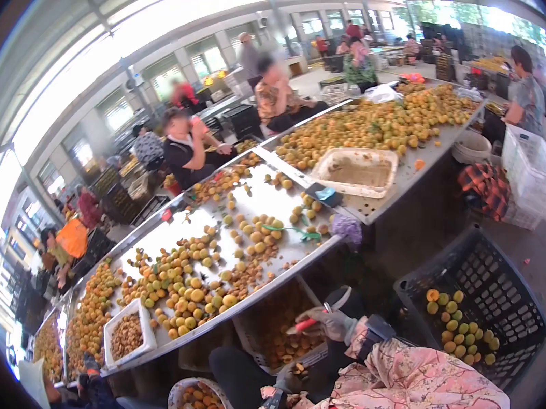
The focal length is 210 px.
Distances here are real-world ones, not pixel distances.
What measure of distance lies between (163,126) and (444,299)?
1.90 meters

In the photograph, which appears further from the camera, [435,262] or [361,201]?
[361,201]

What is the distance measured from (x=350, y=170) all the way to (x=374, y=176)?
142 mm

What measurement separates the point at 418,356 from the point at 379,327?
0.372 ft

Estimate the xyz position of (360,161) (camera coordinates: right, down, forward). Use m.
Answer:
(0.461, -0.231, 1.029)

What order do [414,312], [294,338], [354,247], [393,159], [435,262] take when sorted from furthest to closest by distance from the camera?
[354,247], [393,159], [294,338], [435,262], [414,312]

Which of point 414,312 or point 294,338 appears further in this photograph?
point 294,338

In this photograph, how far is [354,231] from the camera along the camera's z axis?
67.9 centimetres

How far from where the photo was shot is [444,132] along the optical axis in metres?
0.98

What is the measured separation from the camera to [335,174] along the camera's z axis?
104.8 cm

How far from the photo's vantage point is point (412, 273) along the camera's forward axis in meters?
0.40

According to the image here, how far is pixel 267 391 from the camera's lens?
1.275 ft

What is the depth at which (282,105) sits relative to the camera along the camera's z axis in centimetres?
176.7

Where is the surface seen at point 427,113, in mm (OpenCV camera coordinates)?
(1169, -714, 1168)

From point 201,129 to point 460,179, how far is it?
5.464 ft

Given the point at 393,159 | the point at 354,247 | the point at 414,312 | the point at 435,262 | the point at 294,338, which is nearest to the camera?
the point at 414,312

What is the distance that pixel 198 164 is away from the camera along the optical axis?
1.49m

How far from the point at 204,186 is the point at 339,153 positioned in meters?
0.92

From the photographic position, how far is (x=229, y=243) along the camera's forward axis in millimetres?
955

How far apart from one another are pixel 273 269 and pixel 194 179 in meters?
1.25

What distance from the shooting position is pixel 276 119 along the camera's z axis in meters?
2.02

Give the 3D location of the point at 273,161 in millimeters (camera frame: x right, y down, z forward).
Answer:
(4, -277, 1320)
